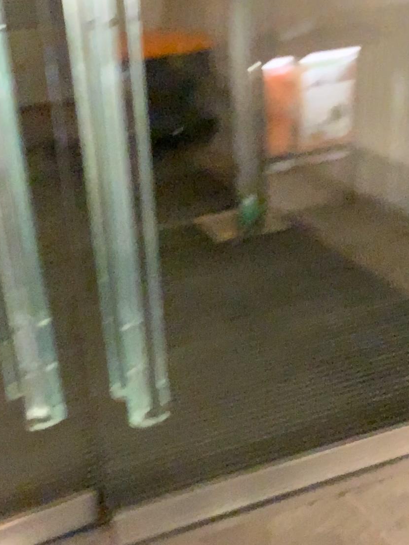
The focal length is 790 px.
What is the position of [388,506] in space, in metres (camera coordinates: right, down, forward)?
(0.51, 0.65, 2.19)

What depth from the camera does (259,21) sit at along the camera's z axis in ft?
15.9

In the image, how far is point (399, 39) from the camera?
375 cm

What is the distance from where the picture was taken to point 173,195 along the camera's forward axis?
474cm

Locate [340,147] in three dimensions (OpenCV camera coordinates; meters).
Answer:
(0.75, -0.69, 4.46)

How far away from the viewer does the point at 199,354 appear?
304cm

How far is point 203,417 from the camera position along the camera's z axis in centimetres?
265

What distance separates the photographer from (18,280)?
6.05 feet

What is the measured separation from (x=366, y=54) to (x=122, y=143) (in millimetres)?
2669

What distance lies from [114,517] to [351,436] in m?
0.84

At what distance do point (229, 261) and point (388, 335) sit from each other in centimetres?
102

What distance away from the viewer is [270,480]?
7.25 feet

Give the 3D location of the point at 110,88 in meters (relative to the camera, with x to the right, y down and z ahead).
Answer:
(-0.19, -0.37, 1.60)

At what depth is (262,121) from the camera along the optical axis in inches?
196

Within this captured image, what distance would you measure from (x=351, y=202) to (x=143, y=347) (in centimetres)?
280

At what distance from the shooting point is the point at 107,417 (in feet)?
8.61
